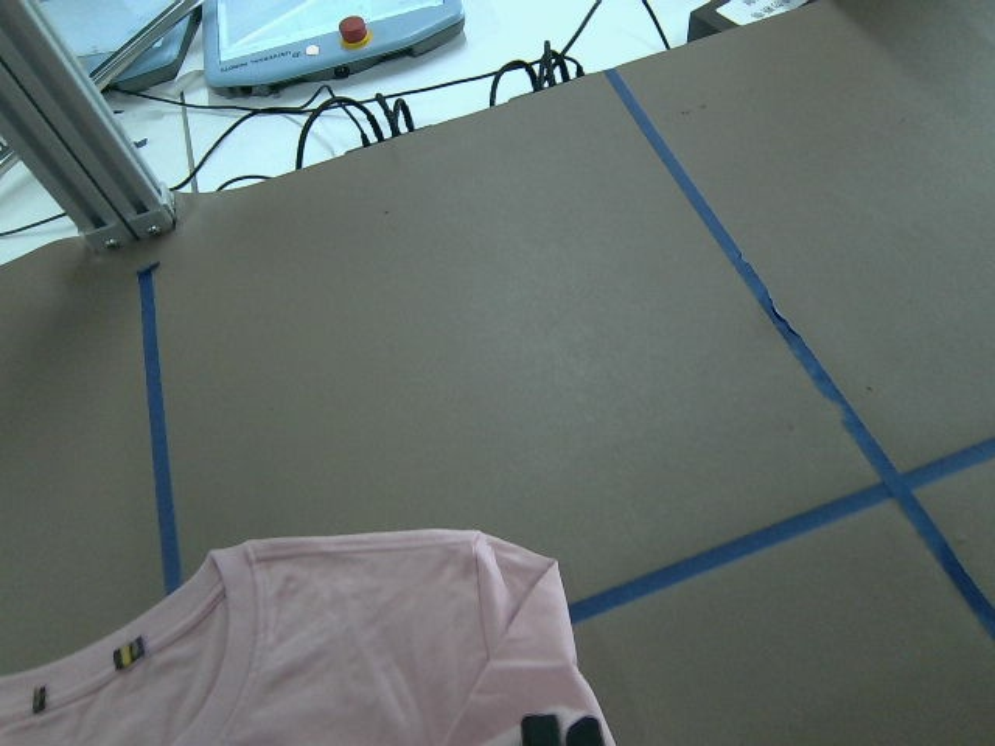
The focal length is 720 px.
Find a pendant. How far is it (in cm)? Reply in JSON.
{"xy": [335, 34], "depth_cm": 80.9}
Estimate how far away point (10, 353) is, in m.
0.51
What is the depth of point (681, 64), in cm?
60.0
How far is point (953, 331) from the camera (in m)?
0.44
